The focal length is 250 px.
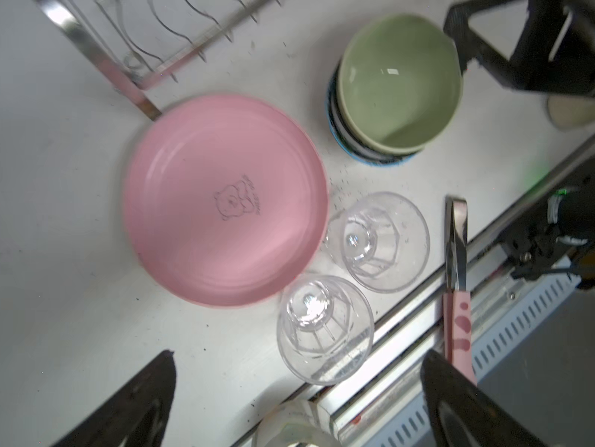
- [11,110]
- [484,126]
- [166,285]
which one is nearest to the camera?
[166,285]

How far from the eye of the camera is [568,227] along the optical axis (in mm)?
315

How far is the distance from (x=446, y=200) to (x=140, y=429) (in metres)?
0.362

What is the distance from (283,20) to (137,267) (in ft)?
1.077

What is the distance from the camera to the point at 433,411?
0.088 metres

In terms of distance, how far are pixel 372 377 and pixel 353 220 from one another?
0.584ft

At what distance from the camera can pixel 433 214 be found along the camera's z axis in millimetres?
328

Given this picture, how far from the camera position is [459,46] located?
6.92 inches

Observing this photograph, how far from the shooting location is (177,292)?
24.2cm

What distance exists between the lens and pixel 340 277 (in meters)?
0.307

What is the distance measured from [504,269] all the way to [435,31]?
288mm

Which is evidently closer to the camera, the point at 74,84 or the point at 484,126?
the point at 74,84

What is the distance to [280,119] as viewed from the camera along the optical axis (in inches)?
10.13

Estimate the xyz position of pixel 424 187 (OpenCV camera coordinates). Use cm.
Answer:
(16.6, -4.5, 32.8)

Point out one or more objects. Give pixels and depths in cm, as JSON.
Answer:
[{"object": "pale green bowl", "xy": [399, 81], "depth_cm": 26.2}, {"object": "pink plate", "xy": [225, 197], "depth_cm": 27.1}]

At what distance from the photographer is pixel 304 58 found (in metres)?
0.313

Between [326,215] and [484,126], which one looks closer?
[326,215]

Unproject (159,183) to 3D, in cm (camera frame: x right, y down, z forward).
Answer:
(-14.0, -3.8, 25.2)
